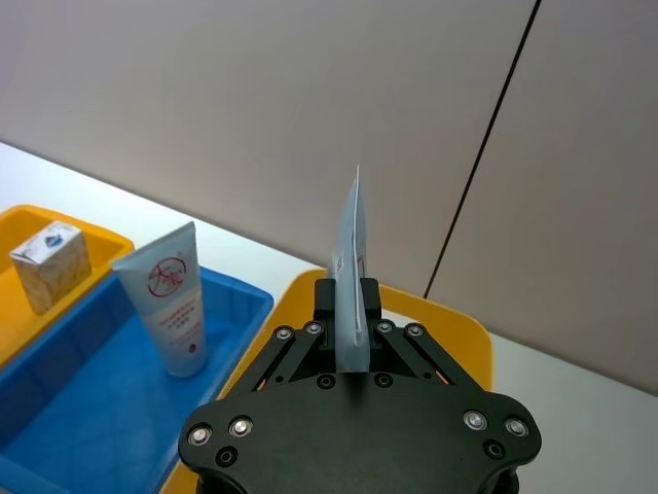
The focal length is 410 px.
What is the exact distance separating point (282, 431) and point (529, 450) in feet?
0.219

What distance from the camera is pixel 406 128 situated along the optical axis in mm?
373

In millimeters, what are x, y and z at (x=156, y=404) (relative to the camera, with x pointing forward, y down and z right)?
(402, 161, -175)

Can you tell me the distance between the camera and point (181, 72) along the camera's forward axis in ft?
1.477

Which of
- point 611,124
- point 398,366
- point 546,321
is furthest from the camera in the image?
point 546,321

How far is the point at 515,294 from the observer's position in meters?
0.432

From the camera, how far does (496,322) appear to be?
18.46 inches

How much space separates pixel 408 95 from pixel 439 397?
0.295 meters

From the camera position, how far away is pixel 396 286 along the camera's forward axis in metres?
0.507

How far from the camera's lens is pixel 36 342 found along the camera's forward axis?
364mm

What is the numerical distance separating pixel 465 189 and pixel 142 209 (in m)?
0.482

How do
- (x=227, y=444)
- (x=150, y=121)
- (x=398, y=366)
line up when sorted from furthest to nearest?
(x=150, y=121) → (x=398, y=366) → (x=227, y=444)

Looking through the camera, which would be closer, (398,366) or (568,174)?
(398,366)

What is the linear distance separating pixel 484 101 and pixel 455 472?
0.303m

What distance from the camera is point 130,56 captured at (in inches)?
18.45

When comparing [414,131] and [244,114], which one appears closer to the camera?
[414,131]

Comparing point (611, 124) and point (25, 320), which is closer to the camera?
point (611, 124)

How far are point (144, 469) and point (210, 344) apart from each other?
134 millimetres

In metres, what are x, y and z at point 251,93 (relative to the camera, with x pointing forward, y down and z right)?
(0.426, -0.160, -0.084)

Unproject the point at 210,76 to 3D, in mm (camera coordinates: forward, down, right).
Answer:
(436, -182, -131)

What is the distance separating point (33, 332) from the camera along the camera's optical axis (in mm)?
366

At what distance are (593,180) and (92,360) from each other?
1.678ft

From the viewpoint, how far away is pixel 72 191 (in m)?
0.633
